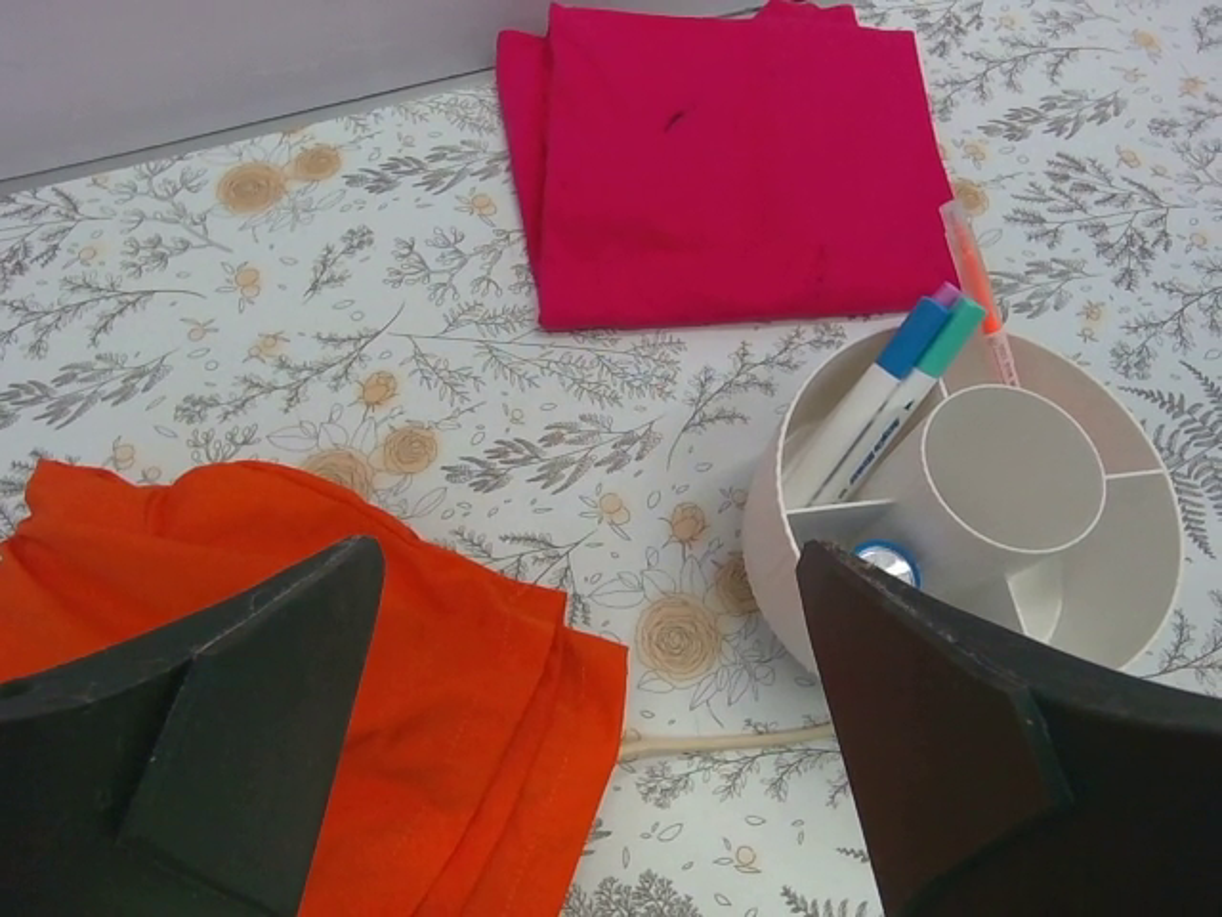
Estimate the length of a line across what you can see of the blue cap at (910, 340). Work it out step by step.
Real size ≈ 3.0 cm
Opposite edges: (887, 372), (938, 303)
Size in the image = √((938 - 887)² + (372 - 303)²) = 86 px
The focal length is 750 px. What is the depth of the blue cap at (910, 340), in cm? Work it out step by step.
Depth = focal length × real size / size in the image = 750 × 3.0 / 86 = 26.2 cm
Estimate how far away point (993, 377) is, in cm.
29.7
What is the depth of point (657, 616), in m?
0.345
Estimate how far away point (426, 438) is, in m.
0.377
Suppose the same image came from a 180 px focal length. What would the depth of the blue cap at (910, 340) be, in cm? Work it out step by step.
Depth = focal length × real size / size in the image = 180 × 3.0 / 86 = 6.3 cm
